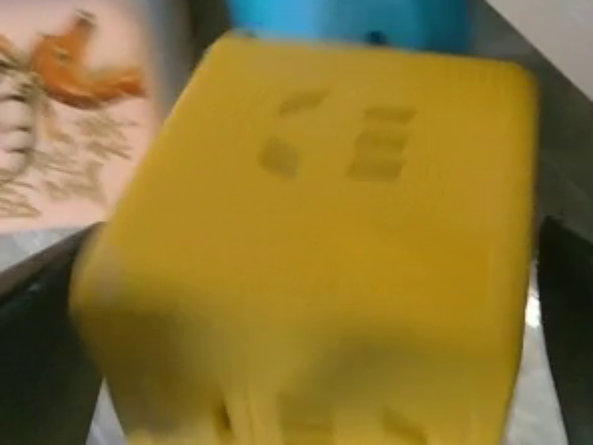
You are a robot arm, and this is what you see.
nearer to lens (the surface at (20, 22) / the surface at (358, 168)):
surface at (358, 168)
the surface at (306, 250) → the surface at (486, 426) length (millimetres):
32
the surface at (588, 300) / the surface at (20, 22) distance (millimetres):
115
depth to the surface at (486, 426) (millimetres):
102
